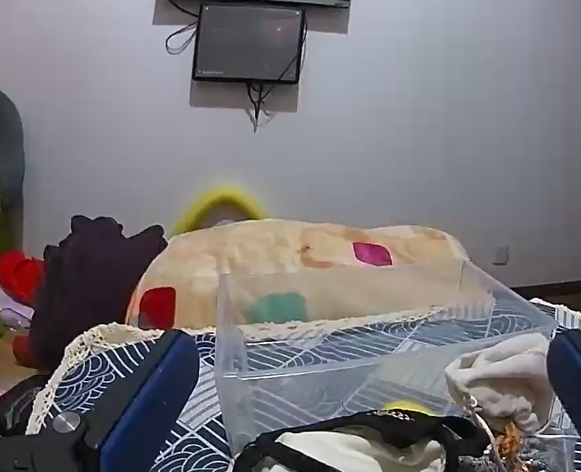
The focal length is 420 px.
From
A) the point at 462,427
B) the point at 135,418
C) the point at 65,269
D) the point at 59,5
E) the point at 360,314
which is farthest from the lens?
the point at 59,5

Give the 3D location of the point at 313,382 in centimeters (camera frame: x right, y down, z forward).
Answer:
(1.2, 9.2, 25.4)

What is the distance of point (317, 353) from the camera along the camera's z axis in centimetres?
39.7

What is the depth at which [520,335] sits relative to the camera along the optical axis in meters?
0.263

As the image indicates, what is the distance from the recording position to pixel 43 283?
0.792m

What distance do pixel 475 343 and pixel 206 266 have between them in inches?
23.98

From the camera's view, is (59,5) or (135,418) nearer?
(135,418)

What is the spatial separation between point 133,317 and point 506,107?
1.723 metres

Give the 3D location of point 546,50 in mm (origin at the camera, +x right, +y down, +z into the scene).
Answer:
(1180, -890, 1583)

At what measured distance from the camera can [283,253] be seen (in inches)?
33.22

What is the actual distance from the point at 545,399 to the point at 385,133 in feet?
5.012

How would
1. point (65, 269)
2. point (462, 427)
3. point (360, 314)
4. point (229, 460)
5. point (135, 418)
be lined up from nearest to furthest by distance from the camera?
point (135, 418)
point (462, 427)
point (229, 460)
point (360, 314)
point (65, 269)

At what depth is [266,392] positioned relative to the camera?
0.252 m

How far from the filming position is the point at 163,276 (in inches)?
30.23

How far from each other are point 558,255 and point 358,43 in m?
1.525

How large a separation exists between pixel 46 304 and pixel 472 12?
1841 mm

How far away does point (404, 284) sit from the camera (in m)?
0.429

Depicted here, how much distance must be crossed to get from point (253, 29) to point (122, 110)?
23.40 inches

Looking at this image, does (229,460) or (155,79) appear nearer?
(229,460)

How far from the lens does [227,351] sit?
11.42 inches

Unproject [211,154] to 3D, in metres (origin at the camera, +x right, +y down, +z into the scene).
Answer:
(-0.314, -0.313, 1.609)

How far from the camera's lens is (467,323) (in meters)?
0.428

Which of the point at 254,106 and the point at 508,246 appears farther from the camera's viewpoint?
the point at 508,246
